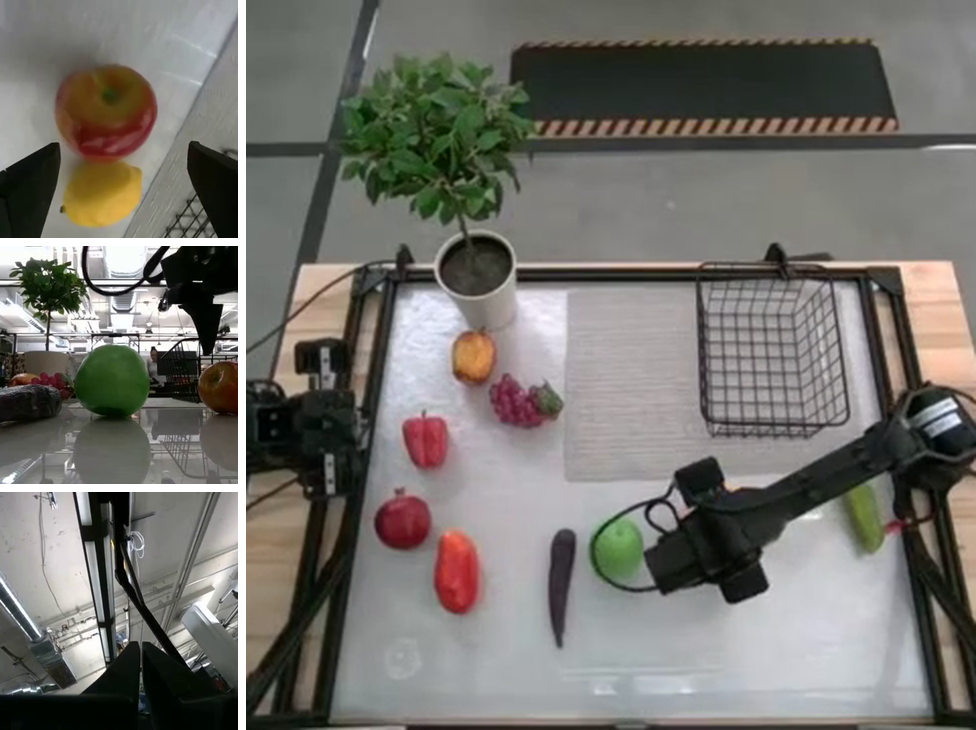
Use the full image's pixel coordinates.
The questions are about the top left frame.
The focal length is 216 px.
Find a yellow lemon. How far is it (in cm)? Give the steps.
Location: (100, 194)
Edges: (64, 194), (141, 194)
Apparent size = 141 - 64 = 77 px
Real size: about 6.3 cm
Depth = focal length * real size / apparent size = 216 * 6.3 / 77 = 17.7 cm
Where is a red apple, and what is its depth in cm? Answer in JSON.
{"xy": [106, 111], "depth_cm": 12.0}
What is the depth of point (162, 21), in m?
0.152
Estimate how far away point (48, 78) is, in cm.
14.8
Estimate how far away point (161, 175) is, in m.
0.220
